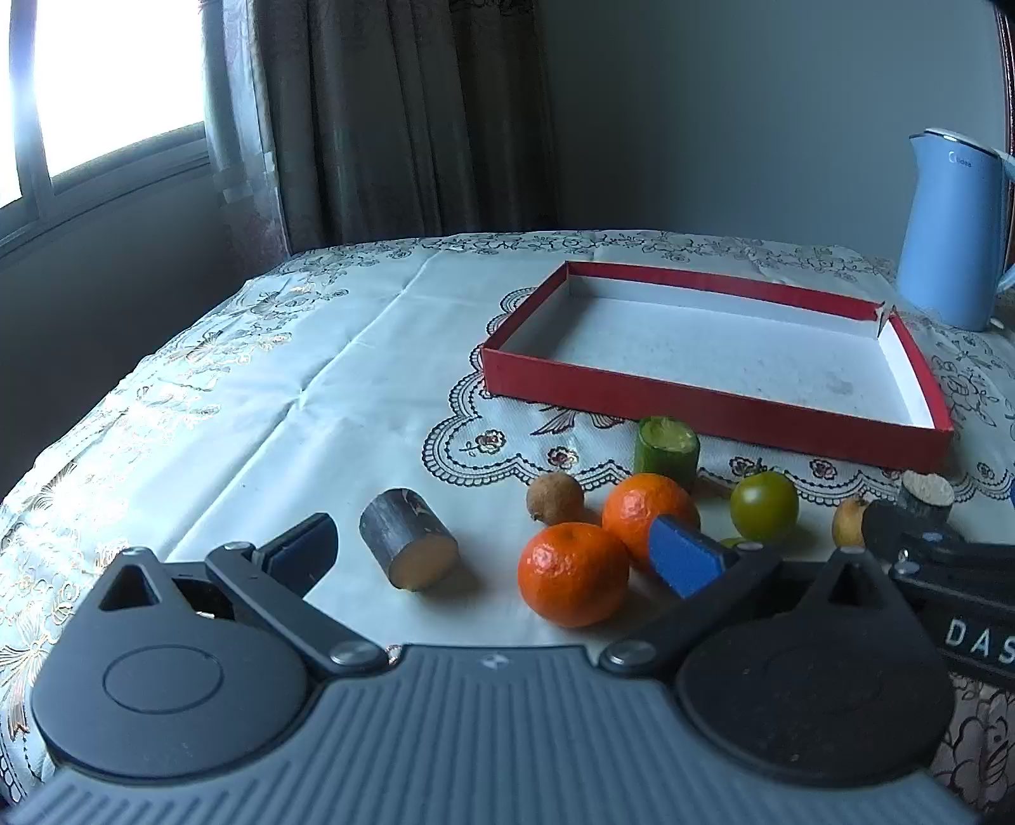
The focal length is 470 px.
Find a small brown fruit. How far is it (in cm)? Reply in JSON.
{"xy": [554, 497], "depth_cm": 20.9}
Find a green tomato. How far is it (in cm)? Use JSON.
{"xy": [763, 505], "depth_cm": 17.9}
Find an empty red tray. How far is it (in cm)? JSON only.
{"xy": [698, 403], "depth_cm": 24.5}
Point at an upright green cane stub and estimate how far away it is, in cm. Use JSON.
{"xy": [667, 447], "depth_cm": 21.0}
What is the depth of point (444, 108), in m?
0.859
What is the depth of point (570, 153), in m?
1.184
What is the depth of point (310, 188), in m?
0.711
